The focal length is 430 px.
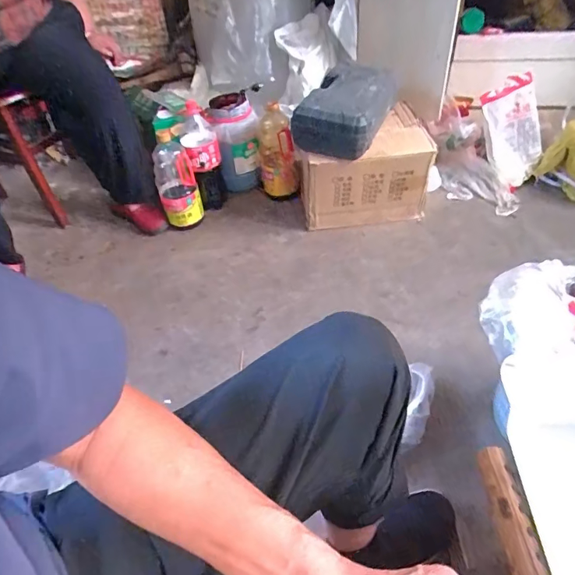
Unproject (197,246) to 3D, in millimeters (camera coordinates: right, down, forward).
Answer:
(-263, -120, 1269)

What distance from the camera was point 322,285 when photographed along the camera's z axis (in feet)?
3.647

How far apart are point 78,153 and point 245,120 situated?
0.572 meters

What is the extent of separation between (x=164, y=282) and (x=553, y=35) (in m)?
1.311

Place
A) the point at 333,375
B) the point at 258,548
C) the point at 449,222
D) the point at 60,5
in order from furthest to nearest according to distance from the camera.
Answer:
the point at 449,222 > the point at 60,5 > the point at 333,375 > the point at 258,548

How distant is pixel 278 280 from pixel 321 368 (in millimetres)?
740

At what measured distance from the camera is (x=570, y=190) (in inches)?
48.76

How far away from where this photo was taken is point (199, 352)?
3.339 feet

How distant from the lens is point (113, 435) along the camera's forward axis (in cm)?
32.5

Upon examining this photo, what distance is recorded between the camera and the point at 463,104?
1369 millimetres

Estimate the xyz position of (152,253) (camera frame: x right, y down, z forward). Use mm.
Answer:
(-397, -99, 1274)

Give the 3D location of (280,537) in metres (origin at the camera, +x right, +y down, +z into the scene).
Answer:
(-0.005, 0.172, 0.298)

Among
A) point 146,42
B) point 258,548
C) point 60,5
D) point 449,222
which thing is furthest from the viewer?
point 146,42

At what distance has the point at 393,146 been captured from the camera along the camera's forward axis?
107.8 cm

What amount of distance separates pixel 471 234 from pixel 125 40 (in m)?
1.263

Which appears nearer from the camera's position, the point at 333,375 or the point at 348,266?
the point at 333,375

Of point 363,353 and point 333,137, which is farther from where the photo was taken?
point 333,137

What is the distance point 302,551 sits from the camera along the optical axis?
29.3 centimetres

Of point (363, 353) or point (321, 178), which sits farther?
point (321, 178)

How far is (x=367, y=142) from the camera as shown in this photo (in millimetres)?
1049

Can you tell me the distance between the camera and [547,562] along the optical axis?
450 mm

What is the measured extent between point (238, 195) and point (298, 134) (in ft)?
1.037

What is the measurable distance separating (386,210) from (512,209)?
0.349 metres
